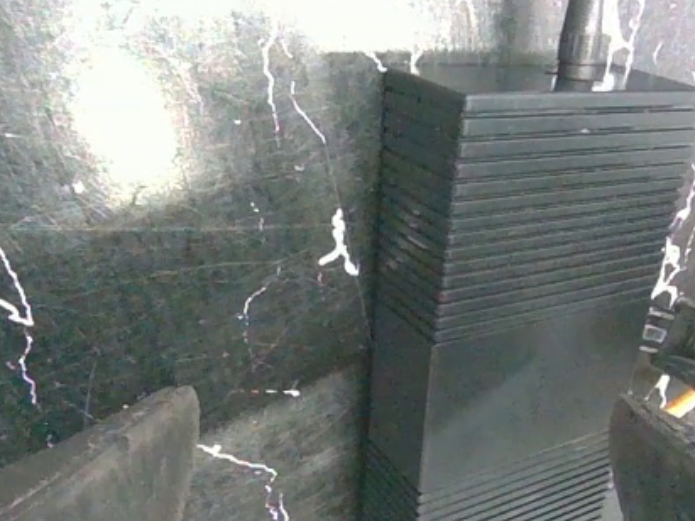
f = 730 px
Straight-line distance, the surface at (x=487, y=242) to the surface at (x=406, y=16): 2 in.
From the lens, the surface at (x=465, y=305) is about 6 in away.
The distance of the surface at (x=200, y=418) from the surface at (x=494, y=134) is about 3 in.
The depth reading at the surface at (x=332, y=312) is 7 in.
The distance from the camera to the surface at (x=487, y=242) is 6 in.
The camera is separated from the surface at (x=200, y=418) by 6 in.
